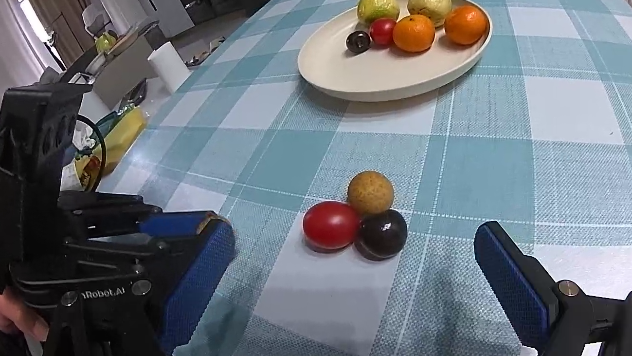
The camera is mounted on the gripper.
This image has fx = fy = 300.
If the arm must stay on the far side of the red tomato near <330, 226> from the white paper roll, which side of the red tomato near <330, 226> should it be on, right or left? Right.
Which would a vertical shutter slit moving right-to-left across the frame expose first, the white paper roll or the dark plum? The dark plum.
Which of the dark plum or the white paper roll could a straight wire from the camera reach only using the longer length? The white paper roll.
